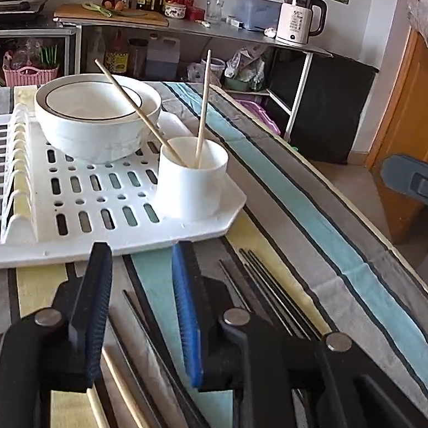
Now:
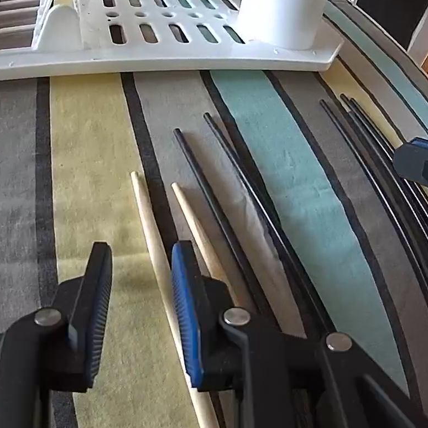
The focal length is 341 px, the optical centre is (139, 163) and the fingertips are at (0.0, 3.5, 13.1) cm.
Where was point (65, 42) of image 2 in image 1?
[24, 238]
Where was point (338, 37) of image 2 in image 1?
[243, 192]
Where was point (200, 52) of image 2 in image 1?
[122, 238]
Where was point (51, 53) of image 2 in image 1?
[14, 247]
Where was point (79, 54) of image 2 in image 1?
[35, 248]
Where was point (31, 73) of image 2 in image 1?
[3, 265]
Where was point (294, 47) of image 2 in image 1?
[199, 218]
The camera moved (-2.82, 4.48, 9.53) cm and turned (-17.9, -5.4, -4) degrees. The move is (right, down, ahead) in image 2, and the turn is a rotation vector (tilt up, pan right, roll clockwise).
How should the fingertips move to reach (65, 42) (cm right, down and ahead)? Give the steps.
In image 1: (24, 238)
Lens distortion: too large to triangulate
Depth by eye ≈ 20.0 cm
Right of the camera ≈ -4.6 cm
Down from the camera ≈ -7.6 cm
Offset = (right, down, depth) − fingertips = (-4.6, -7.6, 20.0) − (0.0, 3.5, 13.1) = (-4.6, -11.1, 6.9) cm
Is that point where the fingertips would close? no
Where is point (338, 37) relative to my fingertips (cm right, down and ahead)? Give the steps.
In image 1: (243, 192)
Lens distortion: too large to triangulate
Depth by eye ≈ 24.7 cm
Right of the camera ≈ 17.4 cm
Down from the camera ≈ -11.1 cm
Offset = (right, down, depth) − fingertips = (17.4, -11.1, 24.7) − (0.0, 3.5, 13.1) = (17.4, -14.6, 11.6) cm
Is that point where the fingertips would close? no
